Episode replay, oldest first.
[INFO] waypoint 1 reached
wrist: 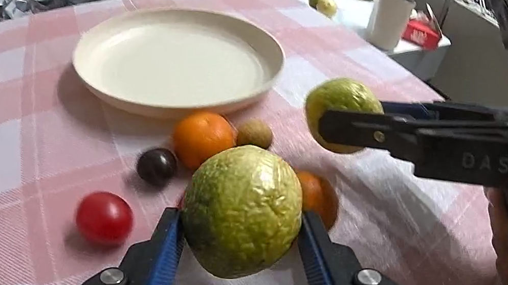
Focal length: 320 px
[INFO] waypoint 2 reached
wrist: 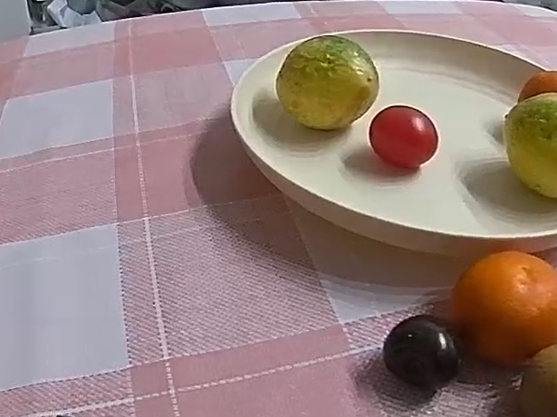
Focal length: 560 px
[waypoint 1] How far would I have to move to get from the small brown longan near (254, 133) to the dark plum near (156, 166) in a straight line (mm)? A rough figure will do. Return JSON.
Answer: {"result_mm": 72}
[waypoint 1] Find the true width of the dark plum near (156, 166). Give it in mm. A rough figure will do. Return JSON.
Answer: {"result_mm": 26}
